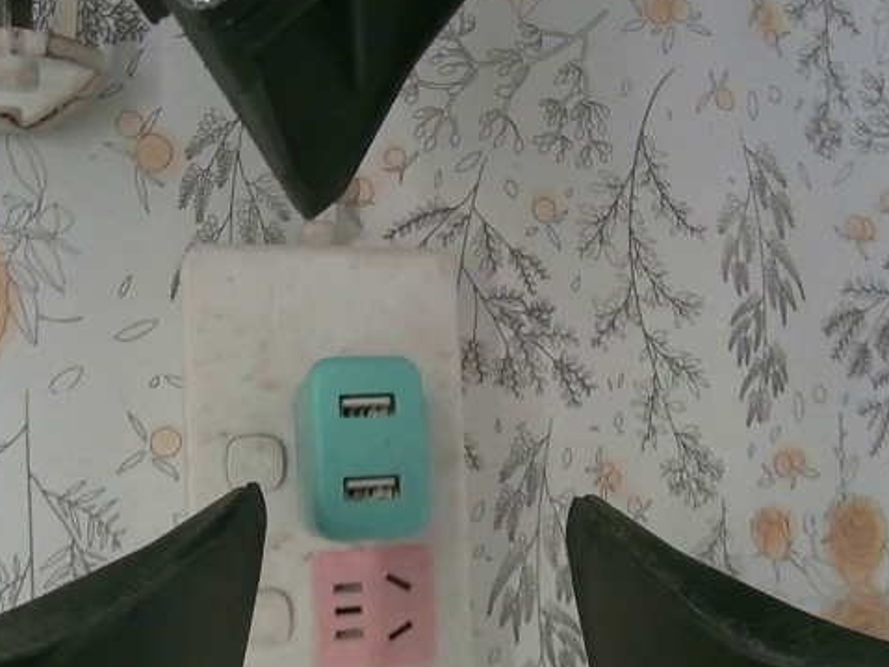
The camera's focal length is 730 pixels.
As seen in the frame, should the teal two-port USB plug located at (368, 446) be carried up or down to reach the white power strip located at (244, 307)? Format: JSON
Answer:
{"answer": "up"}
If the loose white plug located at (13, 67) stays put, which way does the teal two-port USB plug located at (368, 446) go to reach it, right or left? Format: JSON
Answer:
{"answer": "left"}
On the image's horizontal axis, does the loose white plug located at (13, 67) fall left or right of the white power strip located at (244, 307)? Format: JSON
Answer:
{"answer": "left"}
